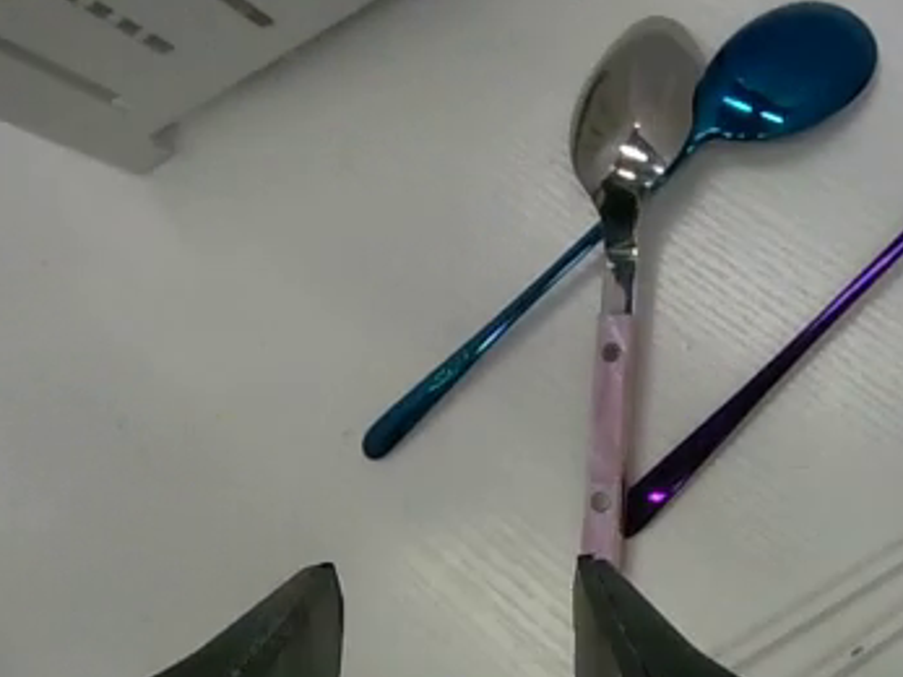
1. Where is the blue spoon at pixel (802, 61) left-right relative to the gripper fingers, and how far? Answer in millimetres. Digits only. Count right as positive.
100
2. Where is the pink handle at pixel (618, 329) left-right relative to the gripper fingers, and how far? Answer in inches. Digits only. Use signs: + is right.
2
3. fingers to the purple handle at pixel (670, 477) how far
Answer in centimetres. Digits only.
18
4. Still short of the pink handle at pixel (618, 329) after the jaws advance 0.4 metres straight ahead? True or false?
False.
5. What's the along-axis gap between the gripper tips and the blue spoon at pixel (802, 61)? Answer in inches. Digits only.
8
